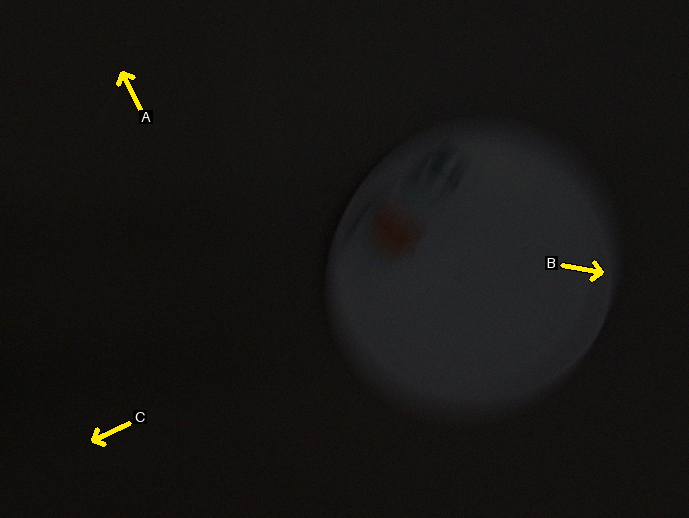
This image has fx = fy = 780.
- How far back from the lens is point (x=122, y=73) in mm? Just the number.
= 492
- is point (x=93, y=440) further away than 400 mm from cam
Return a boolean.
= True
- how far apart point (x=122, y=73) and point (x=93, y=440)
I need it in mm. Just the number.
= 246
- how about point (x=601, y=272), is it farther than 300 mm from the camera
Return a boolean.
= True
